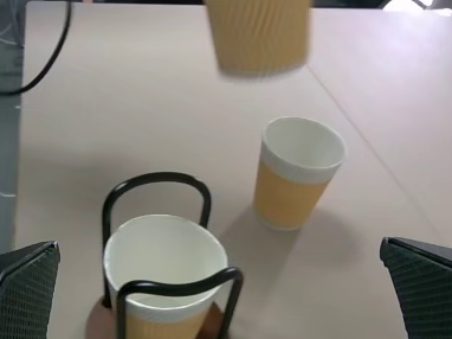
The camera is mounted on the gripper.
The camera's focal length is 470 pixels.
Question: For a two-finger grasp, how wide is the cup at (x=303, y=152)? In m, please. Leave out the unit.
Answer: 0.060

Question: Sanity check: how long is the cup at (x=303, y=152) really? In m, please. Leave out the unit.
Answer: 0.099

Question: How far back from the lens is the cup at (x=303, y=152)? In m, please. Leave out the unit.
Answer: 0.427

